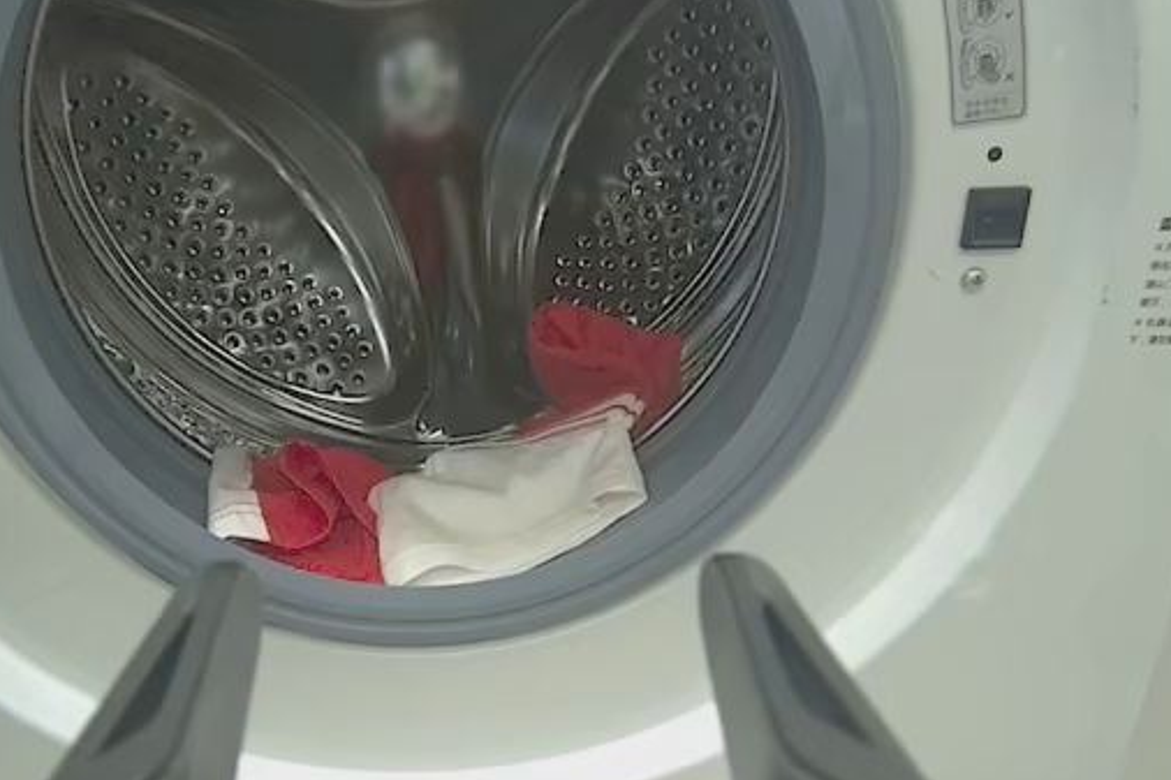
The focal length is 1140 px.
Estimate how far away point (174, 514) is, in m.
0.44
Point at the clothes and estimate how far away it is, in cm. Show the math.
Location: (461, 494)
Opposite edges: (377, 541), (637, 466)
Apparent size = √((637 − 377)² + (541 − 466)²) = 271 px
Physical size ≈ 10.8 cm
Depth = focal length × physical size ÷ apparent size = 1140 × 10.8 ÷ 271 = 45.4 cm
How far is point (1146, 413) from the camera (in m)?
0.41
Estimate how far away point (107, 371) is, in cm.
42.5
